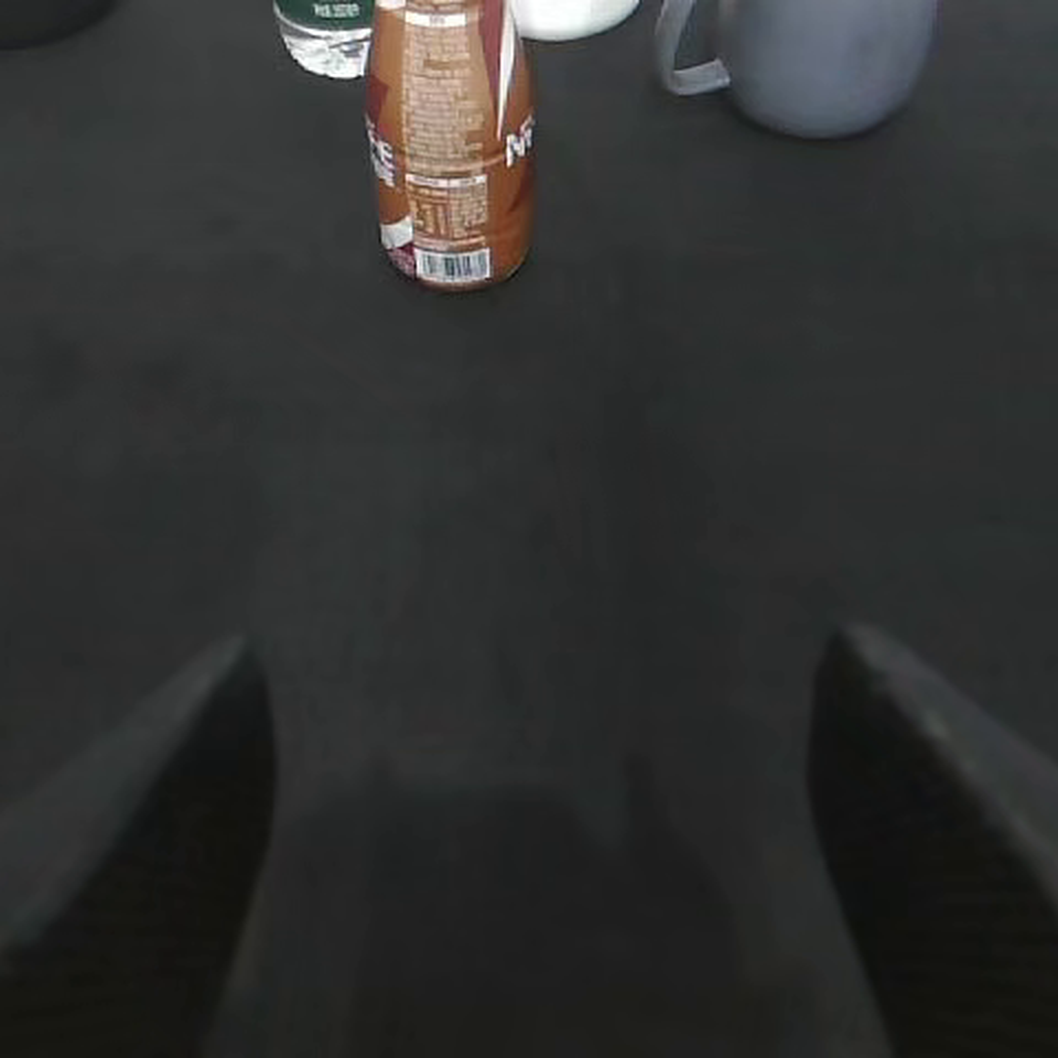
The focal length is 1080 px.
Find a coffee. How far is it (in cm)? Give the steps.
Location: (448, 144)
Edges: (369, 145), (532, 145)
Apparent size = 532 − 369 = 163 px
Physical size ≈ 4.9 cm
Depth = focal length × physical size ÷ apparent size = 1080 × 4.9 ÷ 163 = 32.5 cm
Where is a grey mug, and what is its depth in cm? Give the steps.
Location: (803, 56)
Edges: (657, 69), (920, 69)
Apparent size = 920 − 657 = 263 px
Physical size ≈ 9.6 cm
Depth = focal length × physical size ÷ apparent size = 1080 × 9.6 ÷ 263 = 39.4 cm
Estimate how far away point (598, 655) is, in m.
0.27
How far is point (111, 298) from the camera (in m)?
0.35
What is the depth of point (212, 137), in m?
0.40
